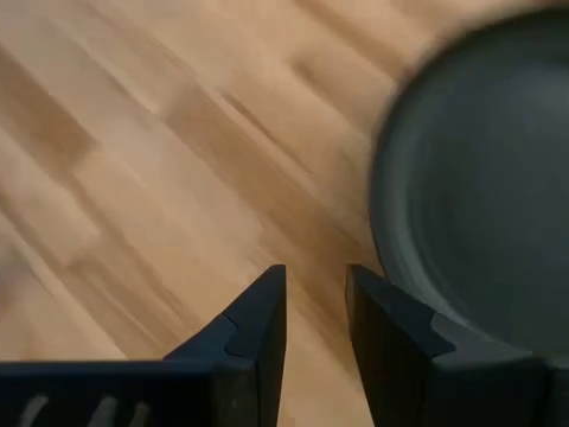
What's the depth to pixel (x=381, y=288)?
It's 88 mm away.
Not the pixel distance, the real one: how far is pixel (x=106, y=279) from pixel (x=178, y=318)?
Roughly 60 mm in a straight line.
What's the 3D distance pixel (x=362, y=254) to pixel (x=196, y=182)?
Close to 127 mm.
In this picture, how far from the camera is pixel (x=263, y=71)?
Looks like 286 mm.
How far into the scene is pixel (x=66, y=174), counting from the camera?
It's about 287 mm away.
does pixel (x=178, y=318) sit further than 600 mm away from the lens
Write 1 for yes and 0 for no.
0
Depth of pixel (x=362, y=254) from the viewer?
Roughly 258 mm from the viewpoint.
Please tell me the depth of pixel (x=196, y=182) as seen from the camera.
Roughly 277 mm from the viewpoint.
